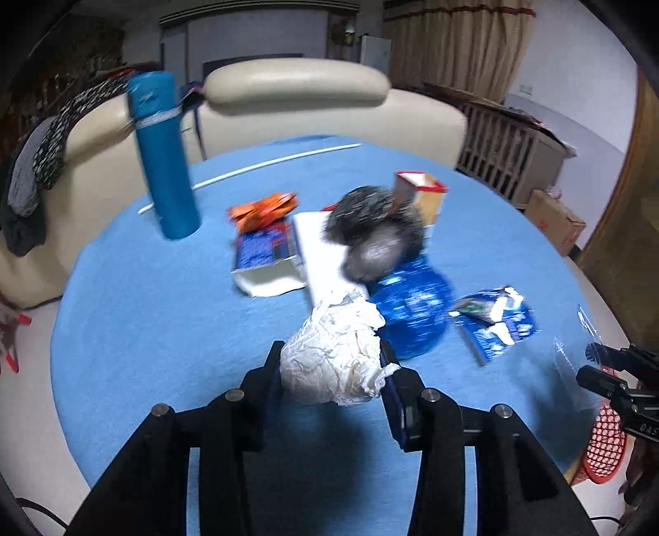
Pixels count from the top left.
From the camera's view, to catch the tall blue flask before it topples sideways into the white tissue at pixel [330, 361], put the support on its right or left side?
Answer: right
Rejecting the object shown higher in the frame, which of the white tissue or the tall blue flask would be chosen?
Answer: the white tissue
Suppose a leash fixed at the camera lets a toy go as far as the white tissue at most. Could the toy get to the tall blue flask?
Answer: no
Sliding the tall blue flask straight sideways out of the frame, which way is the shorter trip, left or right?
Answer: left
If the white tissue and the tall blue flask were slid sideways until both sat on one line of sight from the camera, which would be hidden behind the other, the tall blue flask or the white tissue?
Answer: the tall blue flask
